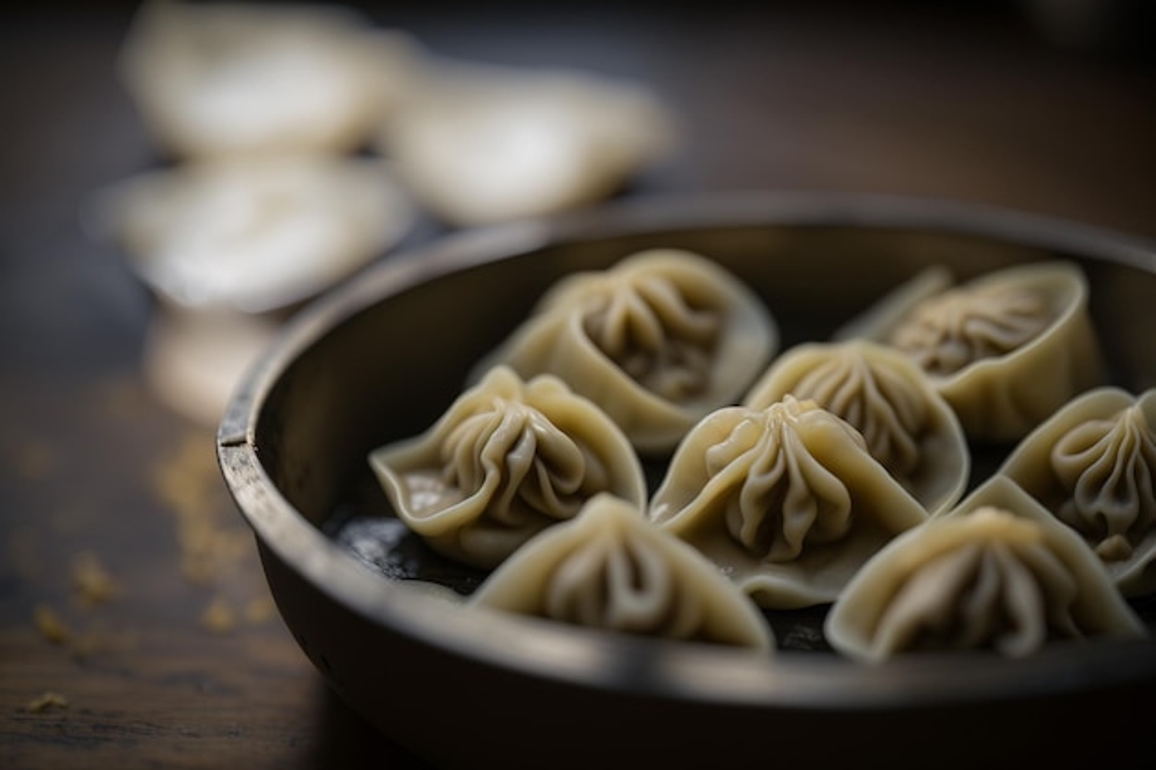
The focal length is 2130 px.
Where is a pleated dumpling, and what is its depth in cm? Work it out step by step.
Pixel: (979, 584)
Edges: (835, 602), (1105, 573)
Size in the image = √((1105 - 835)² + (602 - 573)²) = 272 px
Actual size ≈ 4.9 cm
Depth = focal length · actual size / size in the image = 2130 · 4.9 / 272 = 38.4 cm
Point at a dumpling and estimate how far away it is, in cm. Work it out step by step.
Pixel: (255, 228)
Edges: (96, 235), (414, 216)
Size in the image = √((414 - 96)² + (235 - 216)²) = 319 px
Actual size ≈ 9.6 cm
Depth = focal length · actual size / size in the image = 2130 · 9.6 / 319 = 64.1 cm
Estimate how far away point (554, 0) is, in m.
0.854
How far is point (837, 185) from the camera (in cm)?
66.5
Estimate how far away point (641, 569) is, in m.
0.387
